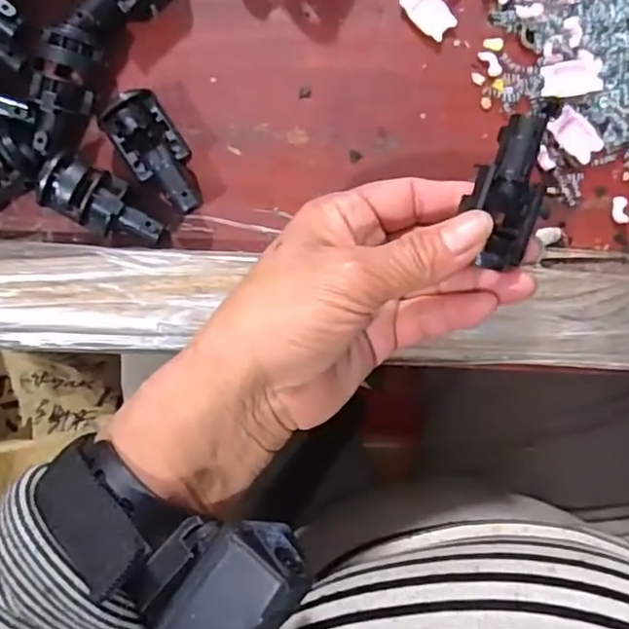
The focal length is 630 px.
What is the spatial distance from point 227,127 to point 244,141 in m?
0.010

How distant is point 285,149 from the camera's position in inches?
11.00

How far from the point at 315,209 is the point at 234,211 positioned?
0.065m

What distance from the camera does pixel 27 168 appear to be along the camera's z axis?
26.4 cm

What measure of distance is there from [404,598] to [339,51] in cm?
23.5

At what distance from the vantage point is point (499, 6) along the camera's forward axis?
27.8cm

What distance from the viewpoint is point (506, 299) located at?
231 mm

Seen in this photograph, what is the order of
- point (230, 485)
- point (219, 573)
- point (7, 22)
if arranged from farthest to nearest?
point (7, 22) → point (230, 485) → point (219, 573)

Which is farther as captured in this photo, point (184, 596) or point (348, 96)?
point (348, 96)

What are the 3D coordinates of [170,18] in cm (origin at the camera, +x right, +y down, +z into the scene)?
(-6.4, -13.2, 27.9)

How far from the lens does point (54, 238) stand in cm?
28.3

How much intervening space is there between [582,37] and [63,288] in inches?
9.62

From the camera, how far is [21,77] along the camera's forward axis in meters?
0.263

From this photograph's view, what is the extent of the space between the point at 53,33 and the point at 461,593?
0.281 metres

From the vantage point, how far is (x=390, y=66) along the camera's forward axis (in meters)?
0.279

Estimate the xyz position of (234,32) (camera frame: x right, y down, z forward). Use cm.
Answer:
(-3.6, -12.5, 27.8)

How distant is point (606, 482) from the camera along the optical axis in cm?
35.9

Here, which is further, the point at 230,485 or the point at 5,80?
the point at 5,80

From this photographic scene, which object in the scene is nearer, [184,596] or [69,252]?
[184,596]

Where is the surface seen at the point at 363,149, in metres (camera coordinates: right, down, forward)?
(0.022, -0.074, 0.281)

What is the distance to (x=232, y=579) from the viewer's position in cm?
19.7

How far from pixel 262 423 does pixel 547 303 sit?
13.6 cm

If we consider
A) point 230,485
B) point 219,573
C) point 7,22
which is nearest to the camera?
point 219,573
